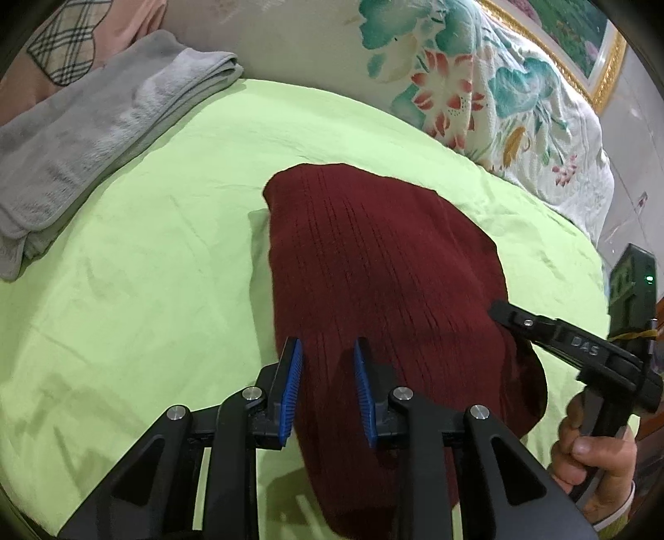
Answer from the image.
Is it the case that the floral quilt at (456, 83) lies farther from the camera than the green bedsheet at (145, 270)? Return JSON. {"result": true}
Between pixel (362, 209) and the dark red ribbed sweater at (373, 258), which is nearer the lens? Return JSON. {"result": "dark red ribbed sweater at (373, 258)"}
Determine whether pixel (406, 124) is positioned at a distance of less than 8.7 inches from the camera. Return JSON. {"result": false}
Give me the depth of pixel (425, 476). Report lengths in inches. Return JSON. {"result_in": 1.6}
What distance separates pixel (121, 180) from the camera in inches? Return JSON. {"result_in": 8.3}
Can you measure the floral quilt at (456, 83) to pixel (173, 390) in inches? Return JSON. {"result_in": 24.7}
